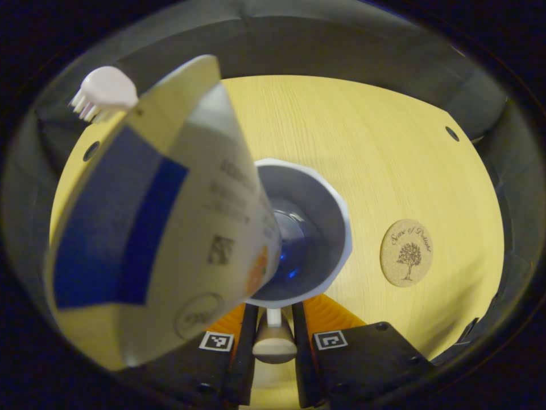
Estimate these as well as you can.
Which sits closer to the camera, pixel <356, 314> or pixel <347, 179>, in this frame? pixel <356, 314>
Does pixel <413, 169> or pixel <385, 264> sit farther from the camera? pixel <413, 169>
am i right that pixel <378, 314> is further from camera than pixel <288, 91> no
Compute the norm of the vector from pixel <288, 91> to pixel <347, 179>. roughly 23.1 cm
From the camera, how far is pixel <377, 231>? roughly 19.7 cm
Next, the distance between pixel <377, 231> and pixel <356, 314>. roughly 11.9 cm
